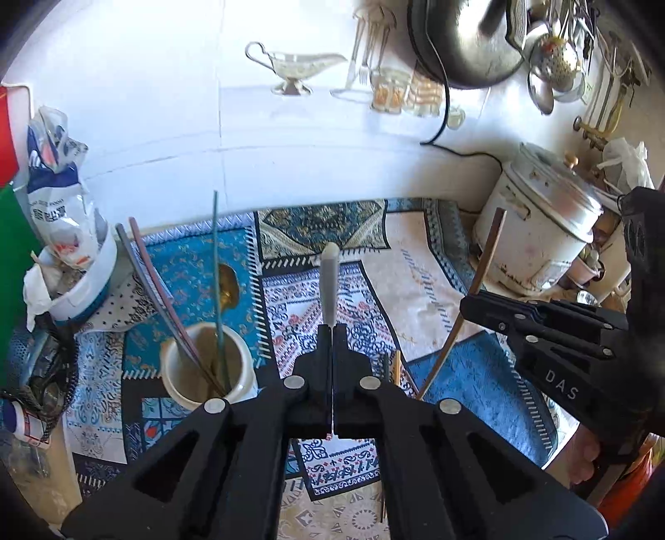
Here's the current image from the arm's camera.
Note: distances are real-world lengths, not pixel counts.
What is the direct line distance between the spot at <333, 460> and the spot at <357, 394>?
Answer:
approx. 0.237 meters
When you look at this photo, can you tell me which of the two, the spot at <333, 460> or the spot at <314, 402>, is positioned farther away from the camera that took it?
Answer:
the spot at <333, 460>
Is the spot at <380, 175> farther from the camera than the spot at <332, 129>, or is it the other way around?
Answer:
the spot at <380, 175>
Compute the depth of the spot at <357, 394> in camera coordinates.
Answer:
approx. 0.078 meters
